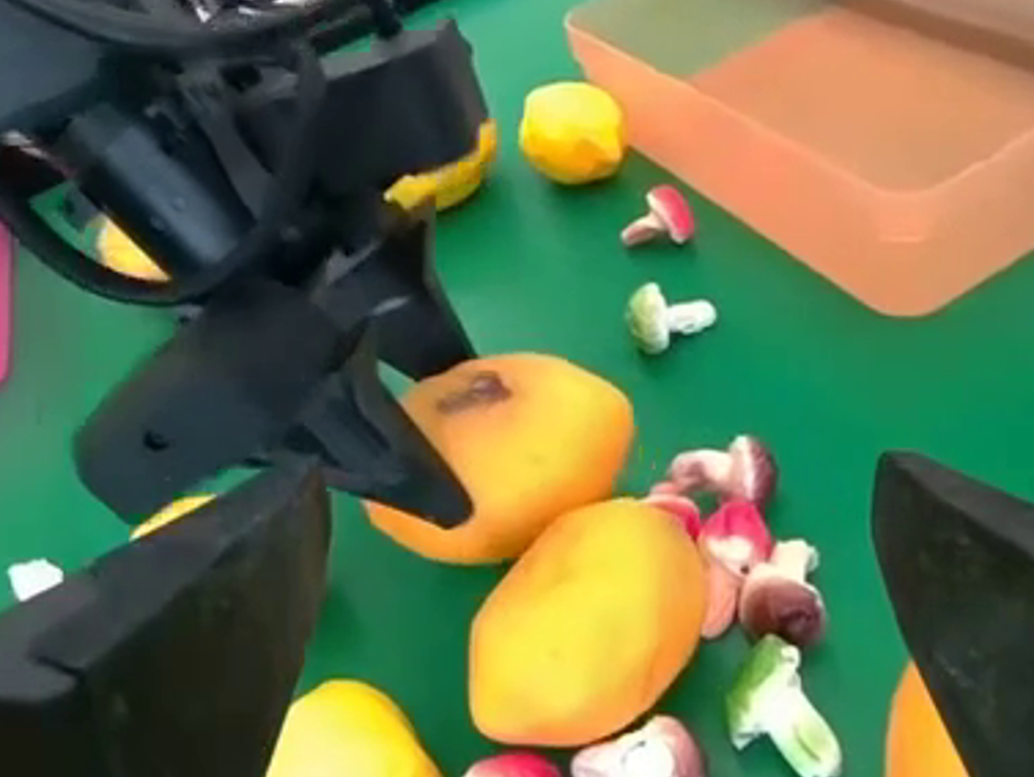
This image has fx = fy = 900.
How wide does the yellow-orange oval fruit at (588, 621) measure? 5.3 centimeters.
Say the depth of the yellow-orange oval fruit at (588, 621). 23.8 centimeters.
